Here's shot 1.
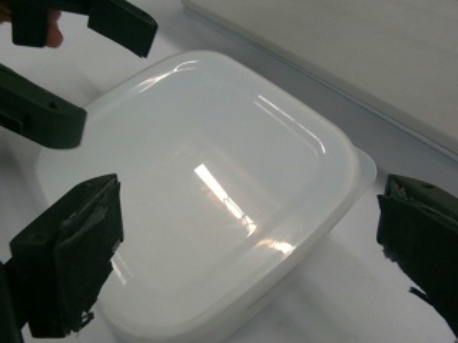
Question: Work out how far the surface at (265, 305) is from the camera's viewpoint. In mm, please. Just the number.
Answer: 157

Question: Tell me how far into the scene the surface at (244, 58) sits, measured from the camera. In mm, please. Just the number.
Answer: 265

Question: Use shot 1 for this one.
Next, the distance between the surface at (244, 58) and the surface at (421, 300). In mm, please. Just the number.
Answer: 212

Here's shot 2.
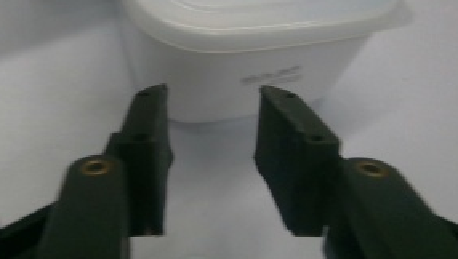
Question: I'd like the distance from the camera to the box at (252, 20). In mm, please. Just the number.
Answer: 125

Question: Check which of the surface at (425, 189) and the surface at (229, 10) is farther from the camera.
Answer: surface at (425, 189)

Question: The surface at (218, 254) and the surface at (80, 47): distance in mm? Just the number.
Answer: 127

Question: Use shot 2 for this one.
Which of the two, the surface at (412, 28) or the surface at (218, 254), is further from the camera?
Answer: surface at (412, 28)

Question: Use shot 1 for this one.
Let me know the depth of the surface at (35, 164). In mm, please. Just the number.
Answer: 228

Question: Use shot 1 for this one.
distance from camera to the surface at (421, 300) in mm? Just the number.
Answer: 149

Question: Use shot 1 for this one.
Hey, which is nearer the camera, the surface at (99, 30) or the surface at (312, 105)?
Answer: surface at (99, 30)

